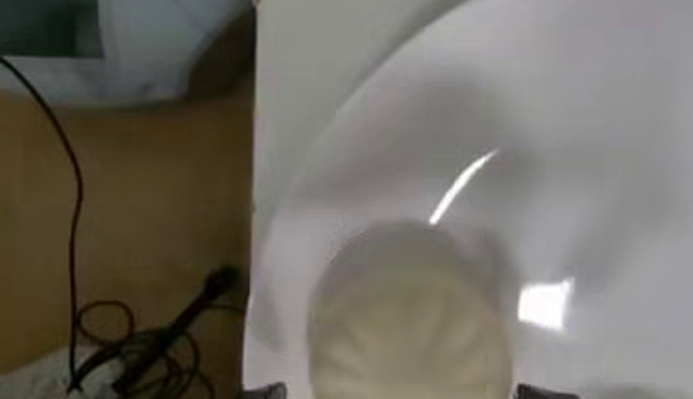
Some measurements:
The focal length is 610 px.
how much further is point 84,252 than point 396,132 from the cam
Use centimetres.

about 80.9 centimeters

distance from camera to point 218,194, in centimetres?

about 101.0 centimeters

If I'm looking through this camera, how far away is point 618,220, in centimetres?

about 24.1 centimeters

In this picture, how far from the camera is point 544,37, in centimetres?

about 22.5 centimeters

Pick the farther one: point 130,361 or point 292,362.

point 130,361

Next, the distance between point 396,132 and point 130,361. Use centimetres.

about 74.3 centimeters

